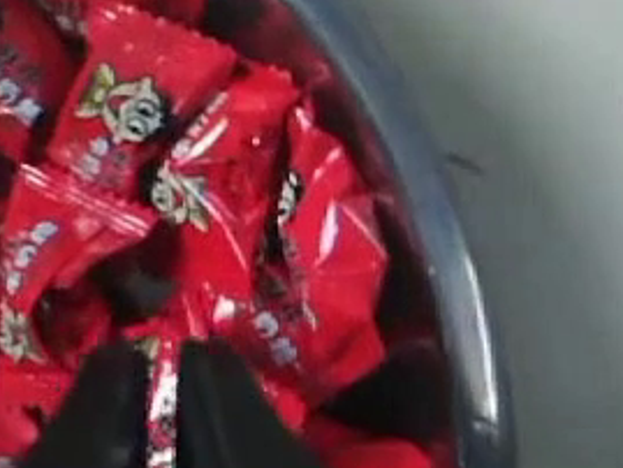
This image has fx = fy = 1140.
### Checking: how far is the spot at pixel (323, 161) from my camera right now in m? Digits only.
0.180

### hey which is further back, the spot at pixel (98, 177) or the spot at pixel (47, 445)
spot at pixel (98, 177)

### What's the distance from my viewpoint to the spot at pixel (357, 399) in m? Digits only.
0.192

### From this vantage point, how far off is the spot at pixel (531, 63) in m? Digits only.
0.208

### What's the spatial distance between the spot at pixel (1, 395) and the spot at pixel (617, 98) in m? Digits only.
0.119

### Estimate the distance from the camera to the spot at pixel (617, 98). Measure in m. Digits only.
0.207

